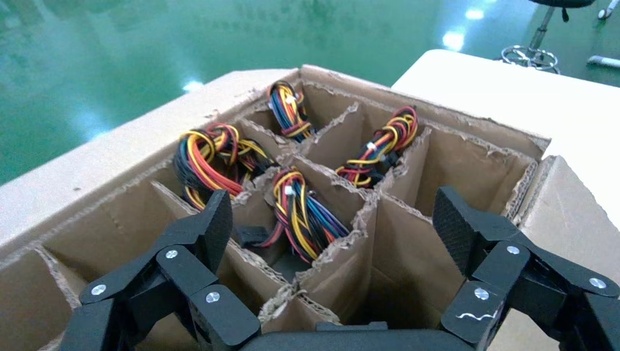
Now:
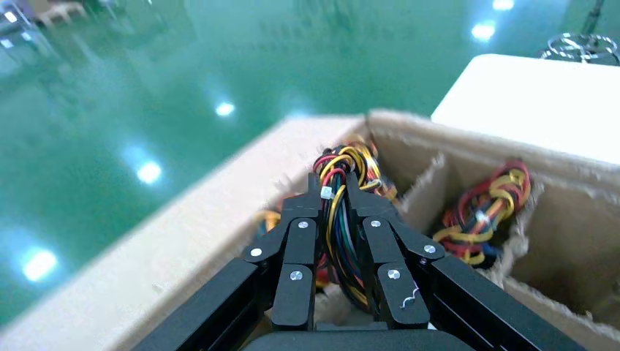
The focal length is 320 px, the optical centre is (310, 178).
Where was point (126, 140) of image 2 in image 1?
[81, 105]
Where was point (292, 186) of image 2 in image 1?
[220, 119]
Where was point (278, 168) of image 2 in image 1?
[212, 106]
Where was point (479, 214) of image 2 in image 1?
[370, 144]
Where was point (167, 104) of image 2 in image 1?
[130, 73]
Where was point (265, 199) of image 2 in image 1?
[194, 126]
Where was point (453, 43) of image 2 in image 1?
[421, 43]
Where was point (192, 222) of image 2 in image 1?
[123, 144]
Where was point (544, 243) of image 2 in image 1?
[435, 186]
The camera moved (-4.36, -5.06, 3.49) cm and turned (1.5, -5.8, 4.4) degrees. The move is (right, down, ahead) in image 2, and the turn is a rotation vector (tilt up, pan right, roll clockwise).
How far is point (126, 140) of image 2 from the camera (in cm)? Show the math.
Same point in image 1: (81, 105)
Lens distortion: small
With the camera's turn undone = (81, 105) rotated by (-1.5, 5.8, -4.4) degrees = (124, 133)
Parallax in y = 133 - 140 = -7 px, too small to triangulate
Estimated depth: about 234.0 cm
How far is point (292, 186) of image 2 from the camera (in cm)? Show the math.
Same point in image 1: (220, 119)
Lens distortion: small
With the camera's turn undone = (220, 119) rotated by (-1.5, 5.8, -4.4) degrees = (251, 135)
Parallax in y = 135 - 186 = -51 px
Pixels from centre = 135 - 178 = -43 px
Depth = (focal length * move down - pixels from centre * move ahead) / parallax = (320 * (-5.06) - (-43) * 3.49) / (-51) = (-1619.2 - (-150.07)) / (-51) = -1469.13 / (-51) = 28.8 cm
